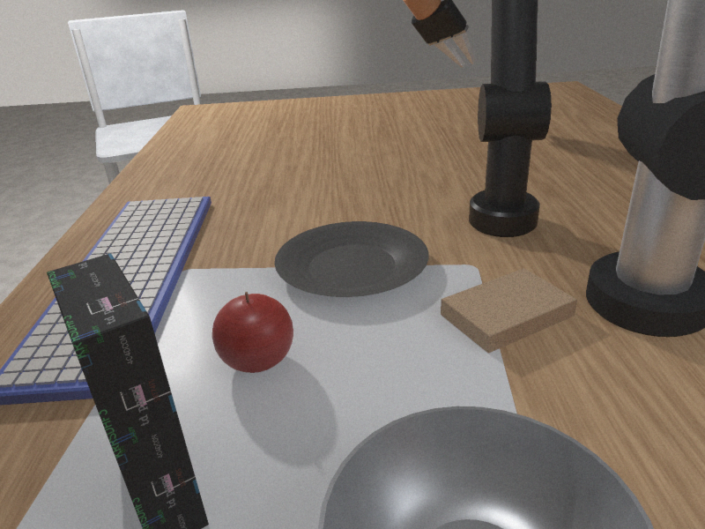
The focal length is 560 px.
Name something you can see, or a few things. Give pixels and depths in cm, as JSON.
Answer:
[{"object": "plate", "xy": [352, 259], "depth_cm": 69.6}, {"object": "box", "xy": [129, 391], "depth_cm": 31.2}]

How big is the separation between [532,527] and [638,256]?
29.5 cm

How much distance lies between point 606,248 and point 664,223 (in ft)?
0.63

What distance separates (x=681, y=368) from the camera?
0.50 m

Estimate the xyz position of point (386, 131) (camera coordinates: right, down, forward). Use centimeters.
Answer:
(7.1, -27.7, 116.8)

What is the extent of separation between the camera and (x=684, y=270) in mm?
529

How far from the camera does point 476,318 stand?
1.791 ft

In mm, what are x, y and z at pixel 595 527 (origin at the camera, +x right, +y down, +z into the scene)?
(149, 161, 343)

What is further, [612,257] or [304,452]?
[612,257]

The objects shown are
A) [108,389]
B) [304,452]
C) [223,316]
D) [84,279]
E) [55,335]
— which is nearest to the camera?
[108,389]

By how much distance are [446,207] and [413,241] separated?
0.15 meters

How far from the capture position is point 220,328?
0.49 metres

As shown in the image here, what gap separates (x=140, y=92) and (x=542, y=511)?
2252 mm

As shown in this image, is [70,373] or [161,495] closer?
[161,495]

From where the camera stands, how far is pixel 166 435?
0.34m

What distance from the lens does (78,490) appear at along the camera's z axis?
420 mm

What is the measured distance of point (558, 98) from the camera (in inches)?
52.27

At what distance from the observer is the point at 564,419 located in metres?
0.46
